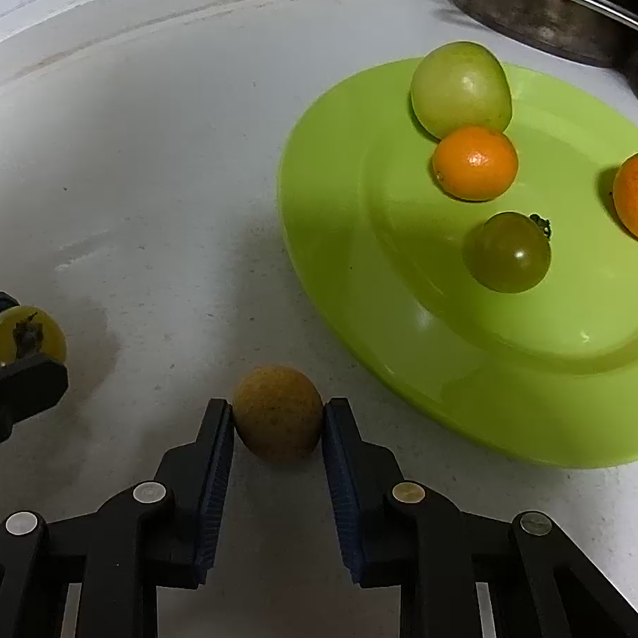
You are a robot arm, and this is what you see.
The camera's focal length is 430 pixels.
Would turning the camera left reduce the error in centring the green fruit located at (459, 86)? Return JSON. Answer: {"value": "no"}
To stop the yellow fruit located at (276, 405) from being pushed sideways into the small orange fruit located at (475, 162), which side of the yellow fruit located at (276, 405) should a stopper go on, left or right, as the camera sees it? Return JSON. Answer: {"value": "right"}
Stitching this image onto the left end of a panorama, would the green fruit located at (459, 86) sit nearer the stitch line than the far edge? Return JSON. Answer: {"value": "yes"}
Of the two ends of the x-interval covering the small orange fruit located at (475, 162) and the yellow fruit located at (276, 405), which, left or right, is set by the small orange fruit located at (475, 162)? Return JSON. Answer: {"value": "right"}
